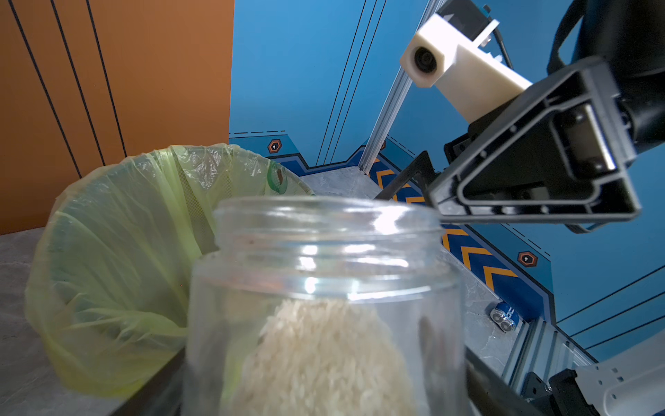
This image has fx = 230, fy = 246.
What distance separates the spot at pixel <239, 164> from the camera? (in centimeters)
roughly 31.4 cm
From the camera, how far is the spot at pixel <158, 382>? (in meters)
roughly 0.063 m
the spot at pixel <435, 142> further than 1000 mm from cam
no
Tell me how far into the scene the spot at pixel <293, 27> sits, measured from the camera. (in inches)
roughly 20.0 in
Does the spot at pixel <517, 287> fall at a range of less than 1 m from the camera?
yes
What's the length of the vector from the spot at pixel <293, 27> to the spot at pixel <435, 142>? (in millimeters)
roughly 556 mm
